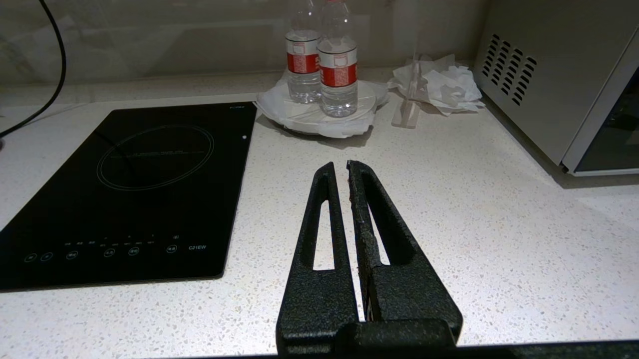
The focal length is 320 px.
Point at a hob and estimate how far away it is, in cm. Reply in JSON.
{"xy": [130, 194], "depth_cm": 48.2}
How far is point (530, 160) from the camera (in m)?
0.524
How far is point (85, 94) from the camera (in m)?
0.728
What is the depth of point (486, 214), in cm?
43.7
